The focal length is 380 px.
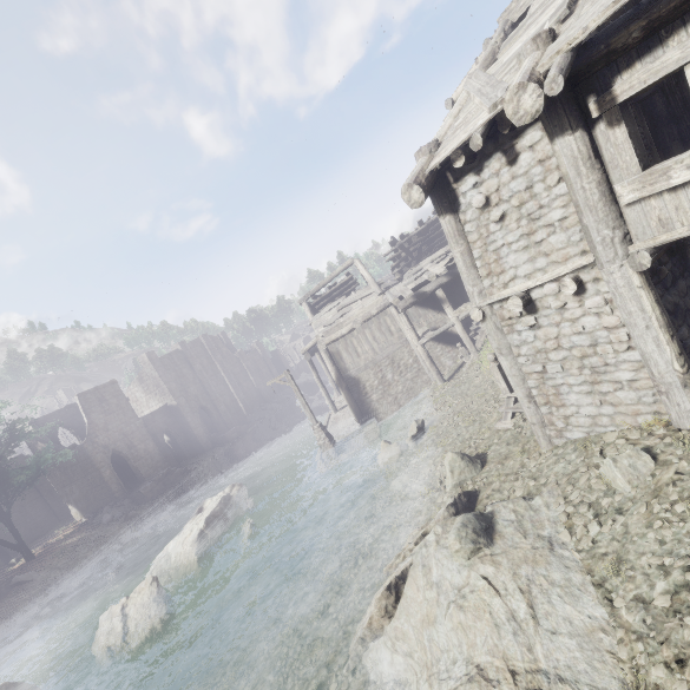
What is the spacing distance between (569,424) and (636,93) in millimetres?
5687

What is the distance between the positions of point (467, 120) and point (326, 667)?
36.6ft

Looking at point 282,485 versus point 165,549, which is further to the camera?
point 282,485

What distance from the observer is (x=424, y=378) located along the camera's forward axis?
2272cm

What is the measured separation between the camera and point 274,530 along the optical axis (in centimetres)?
1677

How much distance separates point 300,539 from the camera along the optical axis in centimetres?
1440

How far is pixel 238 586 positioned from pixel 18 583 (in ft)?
65.4

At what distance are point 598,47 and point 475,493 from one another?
862 centimetres

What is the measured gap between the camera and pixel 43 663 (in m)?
16.2

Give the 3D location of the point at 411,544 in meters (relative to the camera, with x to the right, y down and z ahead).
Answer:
(1.42, 4.29, 8.04)

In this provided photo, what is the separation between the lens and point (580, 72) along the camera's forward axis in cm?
533

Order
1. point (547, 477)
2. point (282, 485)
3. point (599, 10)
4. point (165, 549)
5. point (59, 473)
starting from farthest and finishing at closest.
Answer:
point (59, 473)
point (282, 485)
point (165, 549)
point (547, 477)
point (599, 10)

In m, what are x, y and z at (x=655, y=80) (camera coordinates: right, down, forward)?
(3.92, -3.33, 4.78)

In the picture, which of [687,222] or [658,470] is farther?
[658,470]

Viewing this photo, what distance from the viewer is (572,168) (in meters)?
5.72

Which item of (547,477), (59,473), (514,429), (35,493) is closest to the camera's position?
(547,477)

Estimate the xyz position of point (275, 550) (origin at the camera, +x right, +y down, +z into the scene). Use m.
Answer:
(-2.75, 8.12, 14.82)

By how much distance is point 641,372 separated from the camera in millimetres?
6241

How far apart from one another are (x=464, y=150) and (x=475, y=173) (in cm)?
55

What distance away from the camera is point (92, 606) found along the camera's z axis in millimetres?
19049

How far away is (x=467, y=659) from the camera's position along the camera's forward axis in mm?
5149

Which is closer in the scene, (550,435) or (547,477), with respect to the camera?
(547,477)

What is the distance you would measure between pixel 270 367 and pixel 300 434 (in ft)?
90.5
